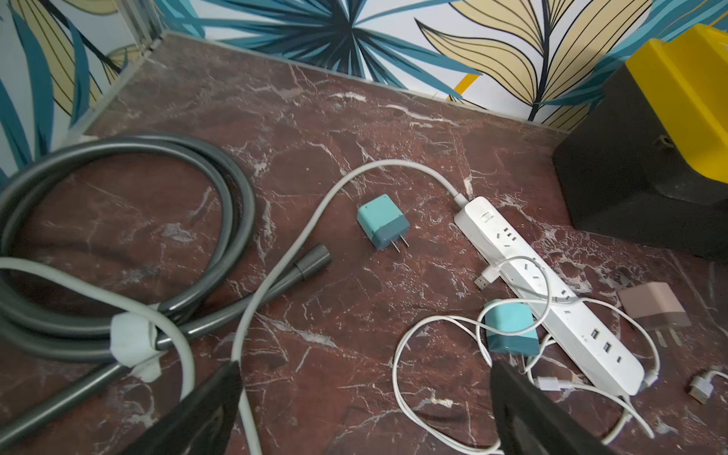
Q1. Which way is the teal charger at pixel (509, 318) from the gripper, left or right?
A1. right

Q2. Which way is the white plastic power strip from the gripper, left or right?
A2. right

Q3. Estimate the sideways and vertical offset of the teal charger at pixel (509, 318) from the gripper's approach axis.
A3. 6 inches right; 4 inches down

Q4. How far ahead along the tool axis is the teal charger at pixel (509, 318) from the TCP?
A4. 5 inches

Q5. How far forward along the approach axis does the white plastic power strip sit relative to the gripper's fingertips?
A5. 4 inches

